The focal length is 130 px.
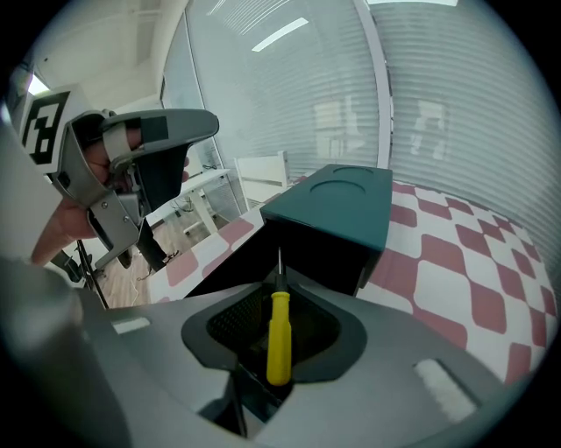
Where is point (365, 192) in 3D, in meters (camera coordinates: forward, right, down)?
(0.156, 0.114, -0.037)

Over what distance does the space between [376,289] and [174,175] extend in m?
0.240

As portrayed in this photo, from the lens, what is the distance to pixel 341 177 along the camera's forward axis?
0.212 meters

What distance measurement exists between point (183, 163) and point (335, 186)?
19.2cm

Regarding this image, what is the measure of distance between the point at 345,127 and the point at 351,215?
38.0 cm

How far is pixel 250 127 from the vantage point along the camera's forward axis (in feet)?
1.895

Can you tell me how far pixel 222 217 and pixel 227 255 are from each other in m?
1.778

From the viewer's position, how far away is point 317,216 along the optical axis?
13.6 cm

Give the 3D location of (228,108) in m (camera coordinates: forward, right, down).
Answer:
(0.577, -0.290, -0.630)

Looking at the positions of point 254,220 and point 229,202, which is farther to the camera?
point 229,202

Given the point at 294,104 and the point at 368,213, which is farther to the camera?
the point at 294,104

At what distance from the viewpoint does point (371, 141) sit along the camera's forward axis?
31.3 centimetres

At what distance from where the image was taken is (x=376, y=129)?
0.283 m

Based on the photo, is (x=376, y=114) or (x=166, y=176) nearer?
(x=166, y=176)

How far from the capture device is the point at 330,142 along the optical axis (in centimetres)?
39.9

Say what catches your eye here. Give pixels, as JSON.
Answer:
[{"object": "yellow handle", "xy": [280, 338]}]

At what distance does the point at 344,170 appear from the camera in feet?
0.791

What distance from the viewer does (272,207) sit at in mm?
169
